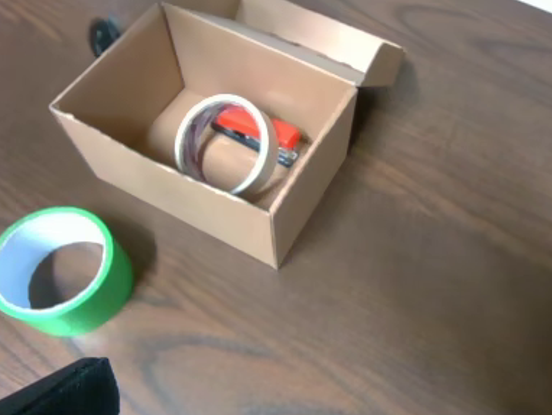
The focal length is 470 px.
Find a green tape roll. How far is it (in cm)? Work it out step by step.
Location: (58, 227)
Edges: (19, 221), (94, 328)
Size in pixels = √((94 - 19)² + (328 - 221)²) = 131 px
Actual size ≈ 9.8 cm
Distance = focal length · actual size / size in pixels = 470 · 9.8 / 131 = 35.2 cm
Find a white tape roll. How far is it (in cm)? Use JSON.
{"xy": [221, 100], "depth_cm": 40.3}
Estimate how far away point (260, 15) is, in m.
0.512
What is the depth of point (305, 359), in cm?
36.7
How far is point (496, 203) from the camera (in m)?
0.447
